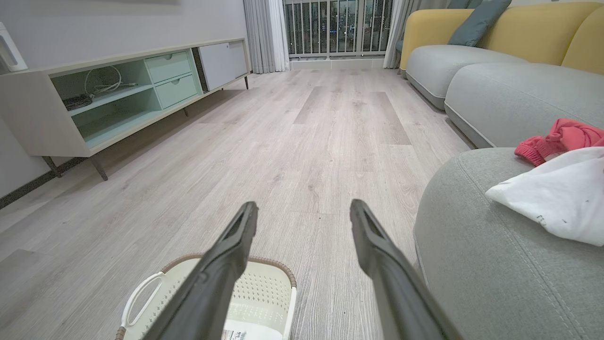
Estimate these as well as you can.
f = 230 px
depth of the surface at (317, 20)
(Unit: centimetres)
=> about 390.5 centimetres
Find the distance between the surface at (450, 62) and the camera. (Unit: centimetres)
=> about 159.3 centimetres
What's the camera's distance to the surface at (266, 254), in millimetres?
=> about 720 millimetres
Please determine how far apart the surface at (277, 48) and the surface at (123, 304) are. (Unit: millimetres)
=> about 3880 millimetres
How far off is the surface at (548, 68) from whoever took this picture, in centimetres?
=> about 107.4 centimetres
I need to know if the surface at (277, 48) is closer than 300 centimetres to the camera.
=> no
